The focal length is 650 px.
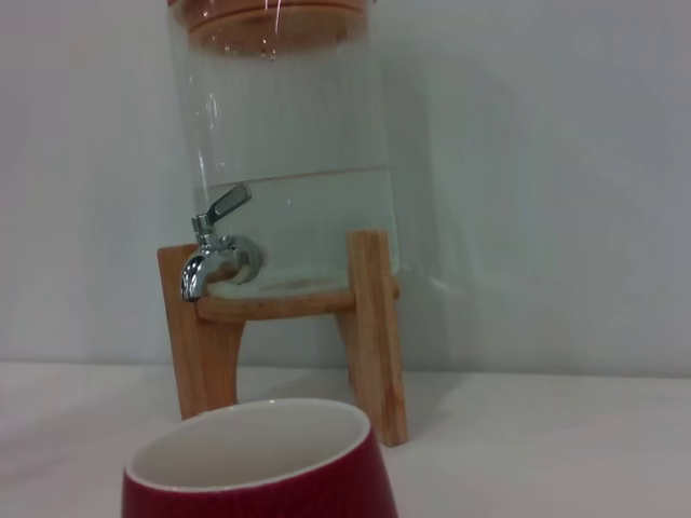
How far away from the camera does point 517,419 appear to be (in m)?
0.46

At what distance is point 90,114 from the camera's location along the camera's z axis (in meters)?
0.73

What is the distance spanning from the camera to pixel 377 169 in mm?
470

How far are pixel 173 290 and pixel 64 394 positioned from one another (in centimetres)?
26.6

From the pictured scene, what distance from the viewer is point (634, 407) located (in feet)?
1.50

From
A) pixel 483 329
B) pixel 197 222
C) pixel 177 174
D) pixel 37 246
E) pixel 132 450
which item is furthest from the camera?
pixel 37 246

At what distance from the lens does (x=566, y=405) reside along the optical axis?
0.47 meters

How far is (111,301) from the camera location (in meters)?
0.77

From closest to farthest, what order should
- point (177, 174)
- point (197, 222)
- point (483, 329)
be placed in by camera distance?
point (197, 222), point (483, 329), point (177, 174)

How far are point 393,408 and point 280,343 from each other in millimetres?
266

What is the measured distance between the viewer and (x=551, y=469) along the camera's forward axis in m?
0.37

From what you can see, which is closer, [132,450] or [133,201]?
[132,450]

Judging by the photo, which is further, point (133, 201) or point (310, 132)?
point (133, 201)

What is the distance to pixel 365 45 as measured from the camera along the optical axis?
18.00 inches

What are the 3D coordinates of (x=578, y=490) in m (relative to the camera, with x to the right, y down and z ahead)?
(0.117, 0.119, 0.344)

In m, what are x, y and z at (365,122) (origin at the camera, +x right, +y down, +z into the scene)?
(0.009, -0.098, 0.458)

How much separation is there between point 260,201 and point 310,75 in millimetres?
90

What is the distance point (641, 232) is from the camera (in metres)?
0.51

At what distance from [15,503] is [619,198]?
46.9cm

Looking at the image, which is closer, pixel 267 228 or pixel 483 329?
pixel 267 228

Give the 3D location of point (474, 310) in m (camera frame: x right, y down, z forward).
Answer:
(0.106, 0.042, 0.573)

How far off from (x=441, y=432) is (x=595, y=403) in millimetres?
118

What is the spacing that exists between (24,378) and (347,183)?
1.736 feet
